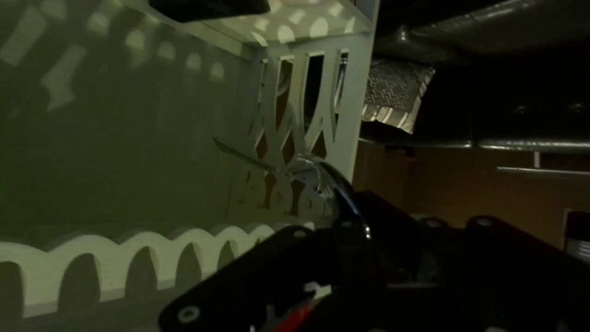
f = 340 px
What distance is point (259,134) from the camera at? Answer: 55.0 centimeters
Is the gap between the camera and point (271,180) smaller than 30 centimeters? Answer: no
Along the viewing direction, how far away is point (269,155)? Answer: 52.9 centimeters
